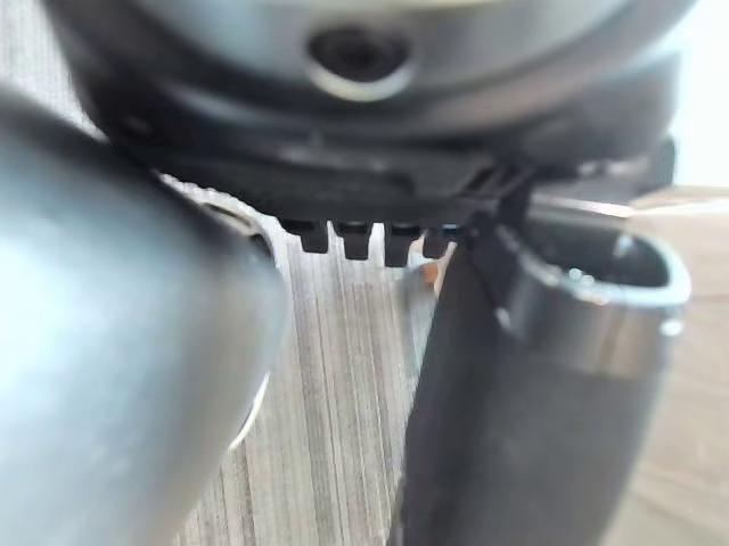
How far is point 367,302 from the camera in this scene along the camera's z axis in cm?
65.0

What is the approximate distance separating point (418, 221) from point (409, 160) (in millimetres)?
15

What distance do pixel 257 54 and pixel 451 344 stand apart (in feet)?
0.16

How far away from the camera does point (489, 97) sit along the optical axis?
42mm

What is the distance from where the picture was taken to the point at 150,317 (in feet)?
0.17

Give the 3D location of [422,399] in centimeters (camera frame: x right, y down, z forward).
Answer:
(0.8, 2.0, 6.1)

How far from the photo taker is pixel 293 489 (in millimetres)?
617

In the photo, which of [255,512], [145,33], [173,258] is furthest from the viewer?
[255,512]

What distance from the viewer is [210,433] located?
0.06 m

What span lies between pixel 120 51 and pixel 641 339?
7.3 centimetres

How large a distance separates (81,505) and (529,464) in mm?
60

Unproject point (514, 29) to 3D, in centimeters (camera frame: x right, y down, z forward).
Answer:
(1.4, -2.8, 3.6)

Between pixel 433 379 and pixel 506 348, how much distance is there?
15 mm

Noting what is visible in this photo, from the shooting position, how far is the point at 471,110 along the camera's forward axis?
44mm

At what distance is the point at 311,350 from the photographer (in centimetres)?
62.1

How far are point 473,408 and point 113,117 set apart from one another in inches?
2.71

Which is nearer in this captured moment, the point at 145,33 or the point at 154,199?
the point at 145,33

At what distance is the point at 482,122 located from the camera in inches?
1.76

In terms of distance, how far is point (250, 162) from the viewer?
5.4 centimetres

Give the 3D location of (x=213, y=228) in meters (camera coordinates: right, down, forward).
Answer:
(-0.037, -0.014, 0.076)

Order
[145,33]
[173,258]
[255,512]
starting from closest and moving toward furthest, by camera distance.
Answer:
[145,33]
[173,258]
[255,512]

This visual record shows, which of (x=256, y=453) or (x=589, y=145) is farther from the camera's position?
(x=256, y=453)

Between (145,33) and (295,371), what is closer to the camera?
(145,33)
